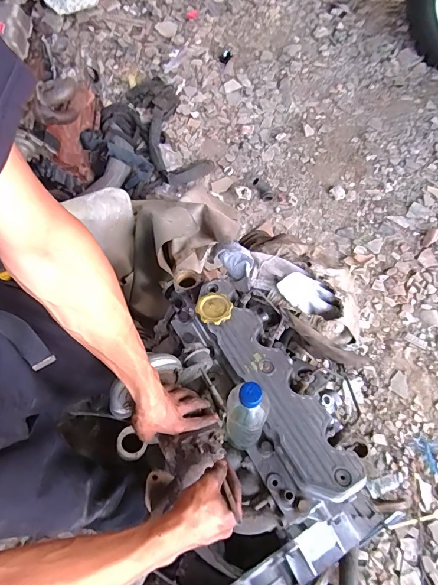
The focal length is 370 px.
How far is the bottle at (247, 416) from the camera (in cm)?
57.9
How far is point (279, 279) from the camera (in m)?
0.833
